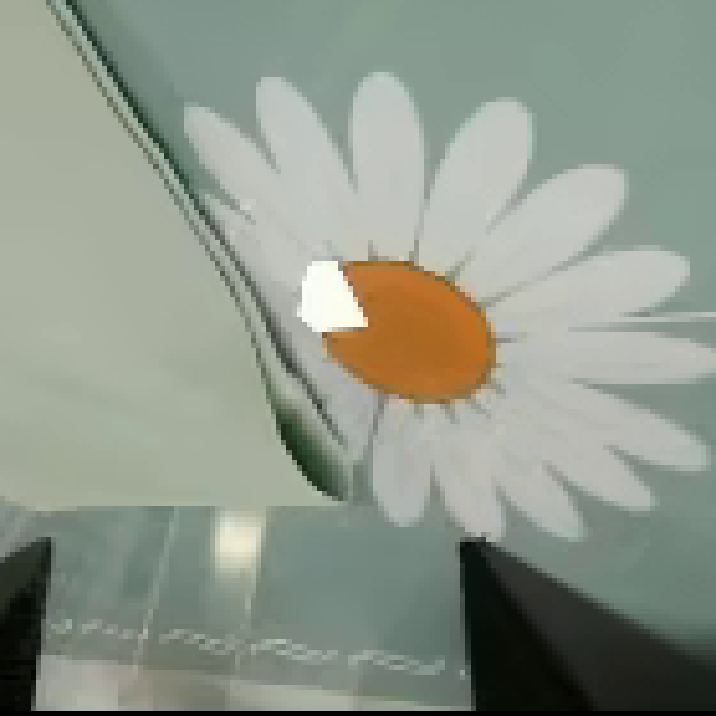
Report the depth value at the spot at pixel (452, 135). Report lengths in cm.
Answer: 21.5cm
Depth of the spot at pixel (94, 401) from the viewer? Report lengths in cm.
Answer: 30.5cm
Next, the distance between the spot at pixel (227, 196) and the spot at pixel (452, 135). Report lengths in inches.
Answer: 2.1in
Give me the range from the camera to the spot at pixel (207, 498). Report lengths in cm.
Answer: 31.4cm
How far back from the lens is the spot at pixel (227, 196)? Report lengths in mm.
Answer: 242mm
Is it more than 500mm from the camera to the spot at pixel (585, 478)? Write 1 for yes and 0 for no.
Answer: 0
